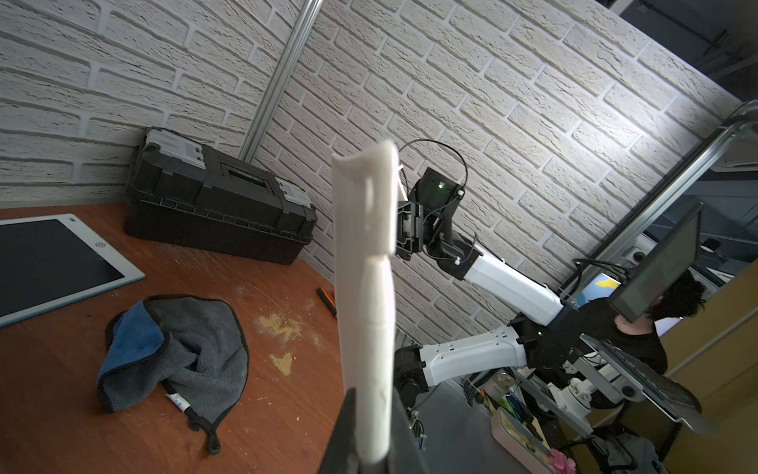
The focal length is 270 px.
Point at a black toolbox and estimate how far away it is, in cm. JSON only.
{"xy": [203, 201], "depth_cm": 56.1}
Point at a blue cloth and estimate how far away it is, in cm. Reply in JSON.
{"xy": [138, 336], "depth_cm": 37.7}
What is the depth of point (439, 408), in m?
0.683
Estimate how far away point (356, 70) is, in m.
0.755
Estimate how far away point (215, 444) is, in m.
0.364
